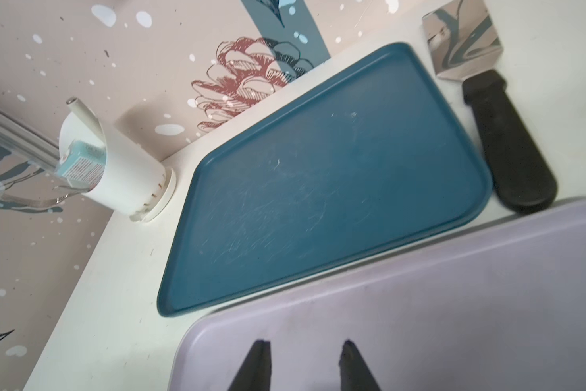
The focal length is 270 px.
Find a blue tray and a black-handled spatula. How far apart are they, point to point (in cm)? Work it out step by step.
Blue tray: pixel (358, 172), depth ≈ 27.9 cm
Black-handled spatula: pixel (461, 33), depth ≈ 30.6 cm
Offset across the image ≈ 19.5 cm
Depth offset = 30.6 - 27.9 = 2.7 cm
Straight-line distance = sqrt(offset across the image^2 + depth offset^2) = sqrt(19.5^2 + 2.7^2) = 19.7 cm
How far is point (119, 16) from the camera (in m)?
0.428
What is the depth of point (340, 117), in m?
0.342
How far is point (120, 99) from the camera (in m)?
0.531
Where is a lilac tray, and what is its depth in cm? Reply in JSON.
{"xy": [514, 328], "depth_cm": 15.7}
